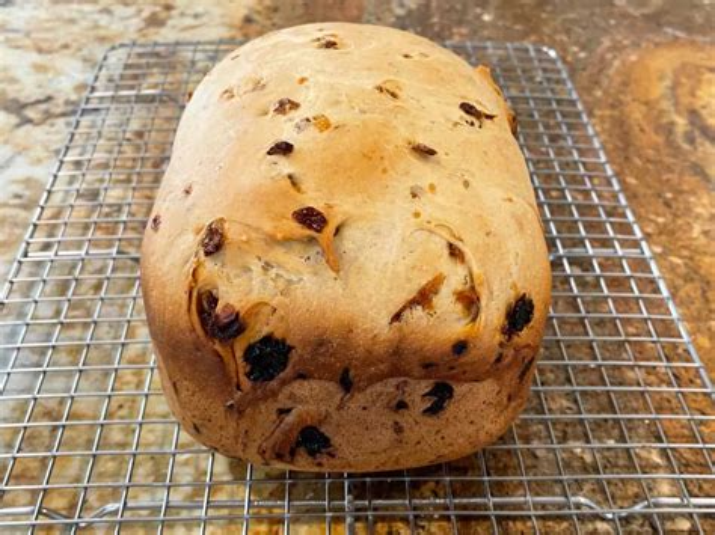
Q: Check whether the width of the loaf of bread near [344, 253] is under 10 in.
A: yes
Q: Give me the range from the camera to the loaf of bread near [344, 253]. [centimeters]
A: 37.8 cm
